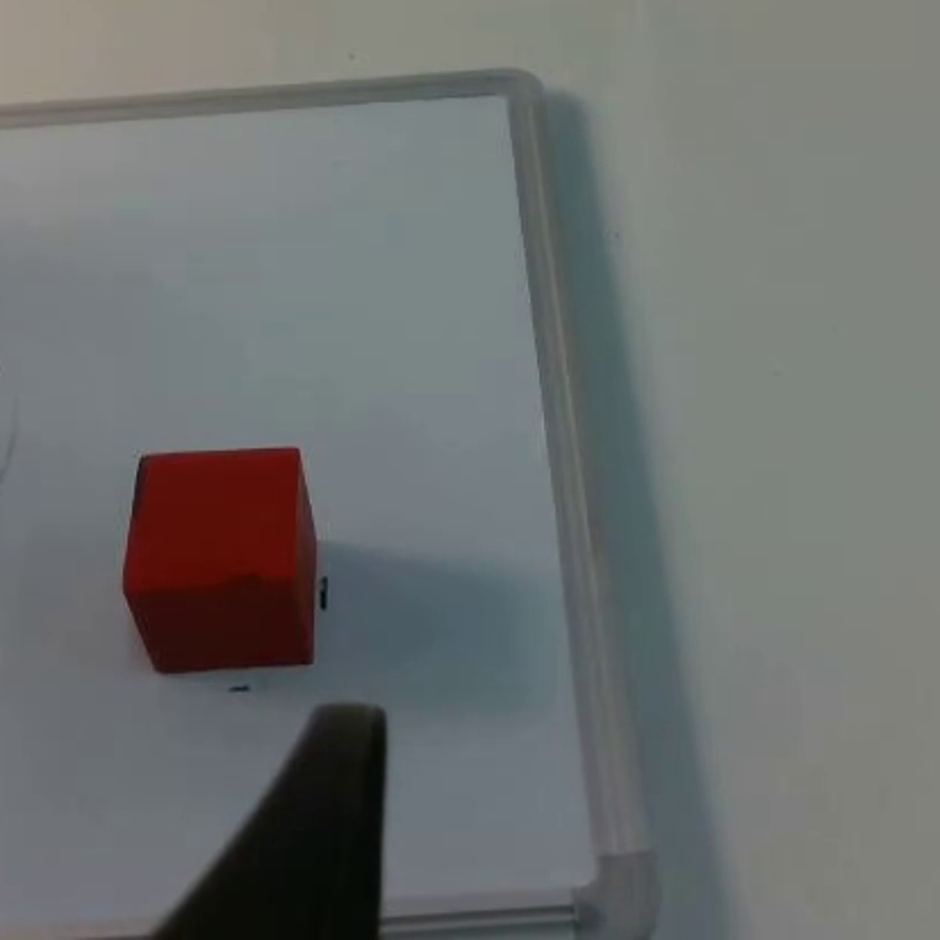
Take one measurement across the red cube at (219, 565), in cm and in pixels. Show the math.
Real size ≈ 6.7 cm
Opposite edges: (214, 451), (225, 666)
Size in the image = sqrt((225 - 214)^2 + (666 - 451)^2) = 215 px
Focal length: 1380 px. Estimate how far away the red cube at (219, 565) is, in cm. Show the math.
Depth = focal length * real size / size in the image = 1380 * 6.7 / 215 = 43.0 cm
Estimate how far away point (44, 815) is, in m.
0.408
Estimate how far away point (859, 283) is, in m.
0.539
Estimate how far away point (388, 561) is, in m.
0.459
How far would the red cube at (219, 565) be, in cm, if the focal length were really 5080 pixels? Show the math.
Depth = focal length * real size / size in the image = 5080 * 6.7 / 215 = 158.3 cm
